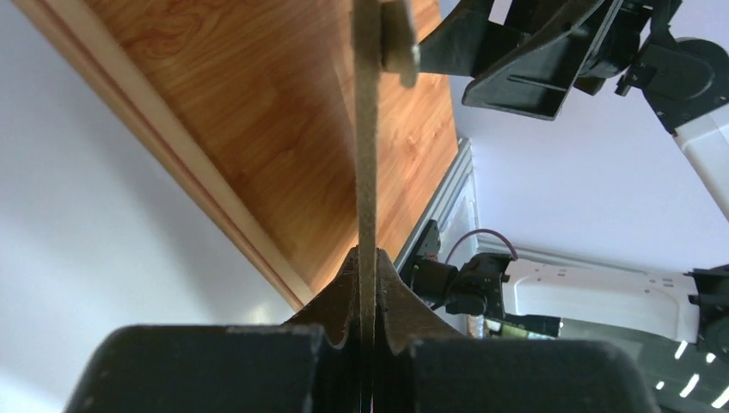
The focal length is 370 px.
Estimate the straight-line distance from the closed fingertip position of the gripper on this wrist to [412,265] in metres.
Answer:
0.423

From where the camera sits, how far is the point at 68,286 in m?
0.194

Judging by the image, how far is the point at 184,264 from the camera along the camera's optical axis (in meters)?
0.249

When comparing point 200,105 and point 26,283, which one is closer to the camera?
point 26,283

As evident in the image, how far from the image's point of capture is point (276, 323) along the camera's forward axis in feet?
1.093

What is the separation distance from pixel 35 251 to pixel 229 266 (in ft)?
0.387

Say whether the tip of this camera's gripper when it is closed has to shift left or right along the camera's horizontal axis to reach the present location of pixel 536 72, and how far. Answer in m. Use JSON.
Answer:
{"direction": "right", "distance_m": 0.120}

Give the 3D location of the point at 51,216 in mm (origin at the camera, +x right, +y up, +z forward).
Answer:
(-160, -3, 183)

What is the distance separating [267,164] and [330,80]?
10.8 cm

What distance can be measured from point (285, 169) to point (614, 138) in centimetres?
56.2

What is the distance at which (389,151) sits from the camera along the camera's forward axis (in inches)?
18.35

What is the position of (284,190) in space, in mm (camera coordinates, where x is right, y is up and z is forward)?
(-75, 17, 320)

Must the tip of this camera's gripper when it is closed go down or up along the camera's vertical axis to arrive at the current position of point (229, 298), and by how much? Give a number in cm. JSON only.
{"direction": "down", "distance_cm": 5.1}

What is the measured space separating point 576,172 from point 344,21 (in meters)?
0.533

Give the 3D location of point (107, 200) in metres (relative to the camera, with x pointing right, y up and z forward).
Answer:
(-0.146, 0.005, 0.204)

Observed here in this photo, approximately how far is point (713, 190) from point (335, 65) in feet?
1.192

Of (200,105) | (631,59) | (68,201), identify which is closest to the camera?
(68,201)

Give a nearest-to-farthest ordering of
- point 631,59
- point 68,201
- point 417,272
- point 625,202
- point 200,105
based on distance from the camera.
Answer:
point 68,201
point 200,105
point 631,59
point 417,272
point 625,202

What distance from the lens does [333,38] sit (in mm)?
343

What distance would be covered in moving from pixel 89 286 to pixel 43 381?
0.167 feet

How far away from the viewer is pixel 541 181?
73.2 centimetres

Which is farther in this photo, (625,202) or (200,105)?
(625,202)

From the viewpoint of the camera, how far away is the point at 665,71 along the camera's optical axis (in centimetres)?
31.3

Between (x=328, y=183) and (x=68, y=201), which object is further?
(x=328, y=183)

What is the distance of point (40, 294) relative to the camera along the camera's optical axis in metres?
0.185

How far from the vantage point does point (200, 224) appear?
0.840ft

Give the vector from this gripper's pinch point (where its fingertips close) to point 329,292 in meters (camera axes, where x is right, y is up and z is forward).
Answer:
(-0.009, -0.004, -0.055)
